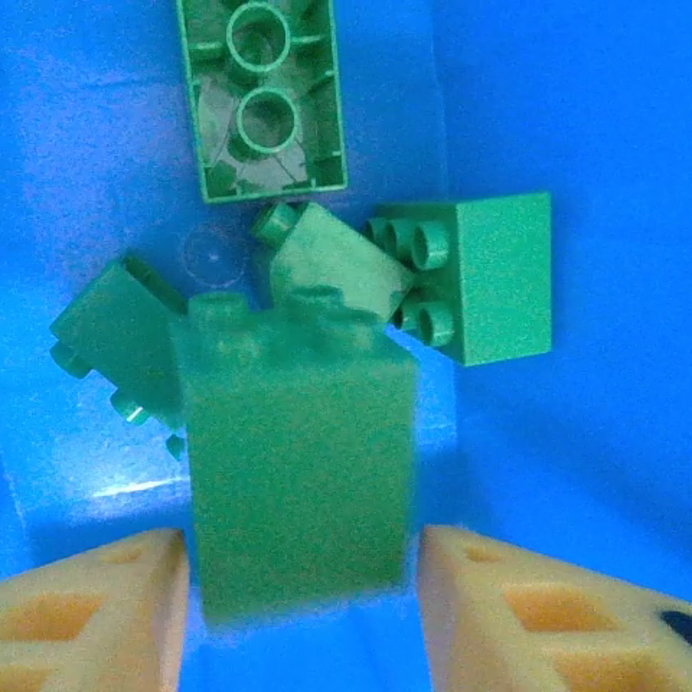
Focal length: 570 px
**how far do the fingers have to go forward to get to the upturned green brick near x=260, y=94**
5.5 centimetres forward.

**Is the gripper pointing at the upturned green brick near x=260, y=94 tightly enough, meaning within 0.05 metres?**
no

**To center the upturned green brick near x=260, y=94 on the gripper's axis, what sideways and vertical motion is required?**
0.8 centimetres left, then 6.9 centimetres up.

